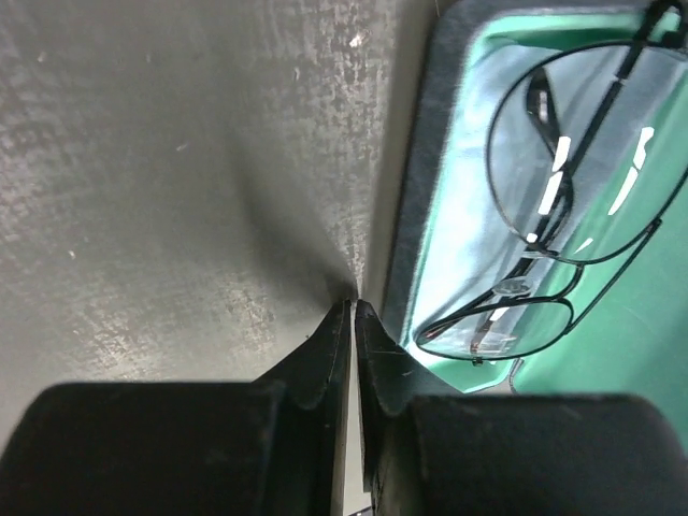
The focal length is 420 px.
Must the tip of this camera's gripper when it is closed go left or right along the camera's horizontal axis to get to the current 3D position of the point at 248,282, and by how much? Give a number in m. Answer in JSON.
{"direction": "left", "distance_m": 0.032}

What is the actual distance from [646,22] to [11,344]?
0.189 m

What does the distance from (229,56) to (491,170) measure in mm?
80

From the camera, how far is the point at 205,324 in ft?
0.437

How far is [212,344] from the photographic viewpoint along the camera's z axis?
0.140 metres

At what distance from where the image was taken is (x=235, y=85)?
0.091 metres

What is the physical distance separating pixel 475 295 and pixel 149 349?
11.8 centimetres

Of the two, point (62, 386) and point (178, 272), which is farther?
point (178, 272)

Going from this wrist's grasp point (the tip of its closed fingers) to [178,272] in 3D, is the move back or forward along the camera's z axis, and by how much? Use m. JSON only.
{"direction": "back", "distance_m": 0.032}

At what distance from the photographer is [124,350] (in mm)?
128

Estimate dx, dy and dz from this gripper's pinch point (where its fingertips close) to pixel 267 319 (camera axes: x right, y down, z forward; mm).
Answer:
(-29, 2, -7)

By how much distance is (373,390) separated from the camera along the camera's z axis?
75 millimetres

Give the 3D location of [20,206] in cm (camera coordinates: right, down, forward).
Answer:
(-7.2, -1.1, 9.1)

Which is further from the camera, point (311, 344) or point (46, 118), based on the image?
point (311, 344)

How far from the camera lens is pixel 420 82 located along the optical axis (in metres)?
0.107

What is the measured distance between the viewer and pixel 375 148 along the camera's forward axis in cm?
11.4

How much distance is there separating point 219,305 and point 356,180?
0.188ft

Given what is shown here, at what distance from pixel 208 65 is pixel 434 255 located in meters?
0.093

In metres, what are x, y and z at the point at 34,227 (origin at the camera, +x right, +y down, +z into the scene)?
(-0.072, -0.007, 0.095)

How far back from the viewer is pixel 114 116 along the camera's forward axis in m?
0.087

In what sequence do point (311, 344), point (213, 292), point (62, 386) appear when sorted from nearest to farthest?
1. point (62, 386)
2. point (311, 344)
3. point (213, 292)

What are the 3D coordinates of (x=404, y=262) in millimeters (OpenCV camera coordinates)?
(19, 1, 143)

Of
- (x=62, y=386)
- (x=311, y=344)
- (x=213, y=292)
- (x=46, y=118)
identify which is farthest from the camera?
(x=213, y=292)

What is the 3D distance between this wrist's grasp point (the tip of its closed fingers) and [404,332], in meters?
0.028

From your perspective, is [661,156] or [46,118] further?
[661,156]

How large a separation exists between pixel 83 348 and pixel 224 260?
0.050 meters

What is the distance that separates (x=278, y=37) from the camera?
88mm
